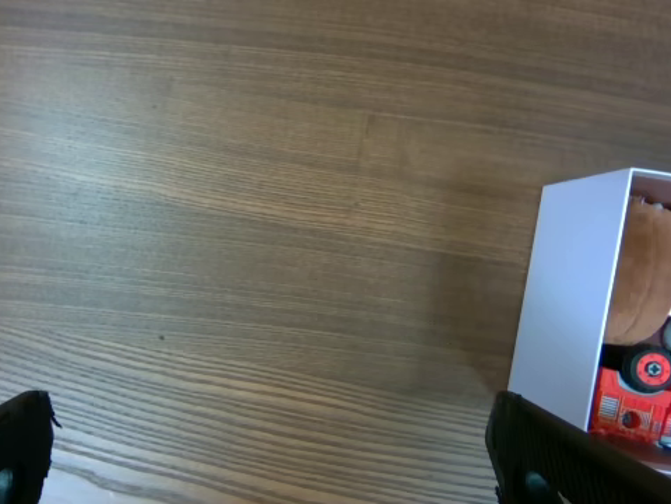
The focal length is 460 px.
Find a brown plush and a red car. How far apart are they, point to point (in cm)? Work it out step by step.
Brown plush: at (650, 265), depth ≈ 29.2 cm
Red car: at (656, 403), depth ≈ 32.0 cm
Offset in the image plane ≈ 10.3 cm
Depth offset = 32.0 − 29.2 = 2.8 cm
Total distance = √(offset in the image plane² + depth offset²) = √(10.3² + 2.8²) = 10.7 cm
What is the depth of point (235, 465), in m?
0.38
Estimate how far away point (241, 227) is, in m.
0.38
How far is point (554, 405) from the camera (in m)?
0.32
